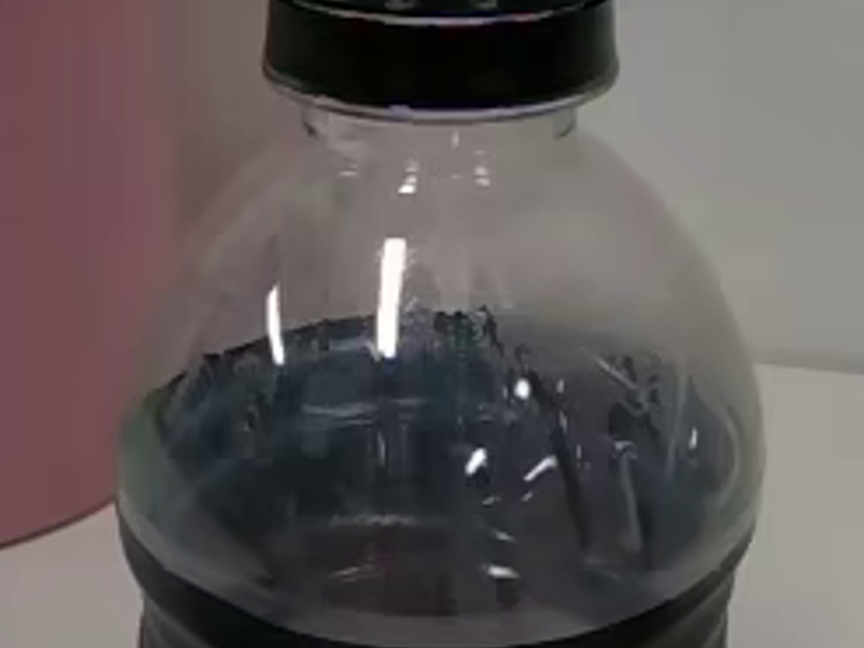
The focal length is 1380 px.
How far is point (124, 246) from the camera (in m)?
0.336
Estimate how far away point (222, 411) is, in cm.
12.4
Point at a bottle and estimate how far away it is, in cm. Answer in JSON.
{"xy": [442, 502], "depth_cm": 11.9}
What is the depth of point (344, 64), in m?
0.116
